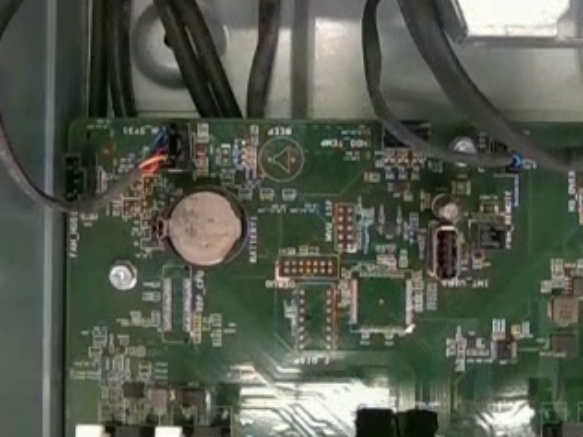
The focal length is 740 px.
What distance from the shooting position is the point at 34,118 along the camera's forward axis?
0.639 feet

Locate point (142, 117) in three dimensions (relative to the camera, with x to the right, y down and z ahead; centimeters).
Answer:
(-4.1, -2.9, 20.8)

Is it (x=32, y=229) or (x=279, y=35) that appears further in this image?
(x=279, y=35)

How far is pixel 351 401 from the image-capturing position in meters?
0.208

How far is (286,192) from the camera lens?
20.5 centimetres

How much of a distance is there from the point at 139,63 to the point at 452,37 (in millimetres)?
121

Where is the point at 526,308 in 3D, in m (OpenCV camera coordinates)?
(0.066, 0.025, 0.202)

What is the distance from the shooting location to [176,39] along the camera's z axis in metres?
0.213

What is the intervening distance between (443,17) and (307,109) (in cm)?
9.2

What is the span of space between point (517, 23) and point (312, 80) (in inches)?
4.10

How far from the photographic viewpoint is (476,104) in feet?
0.484

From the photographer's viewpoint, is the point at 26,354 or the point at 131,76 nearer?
the point at 26,354

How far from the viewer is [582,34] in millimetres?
121

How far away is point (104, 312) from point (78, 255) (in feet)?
0.057

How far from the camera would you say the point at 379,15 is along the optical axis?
0.213 meters

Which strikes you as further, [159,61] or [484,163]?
[159,61]

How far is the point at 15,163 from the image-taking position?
17.5cm

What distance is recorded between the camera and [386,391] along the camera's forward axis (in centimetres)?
20.7

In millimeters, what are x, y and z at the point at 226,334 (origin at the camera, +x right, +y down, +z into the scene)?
(-18, 32, 210)

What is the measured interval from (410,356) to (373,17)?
98 millimetres

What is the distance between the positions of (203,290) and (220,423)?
3.7 centimetres
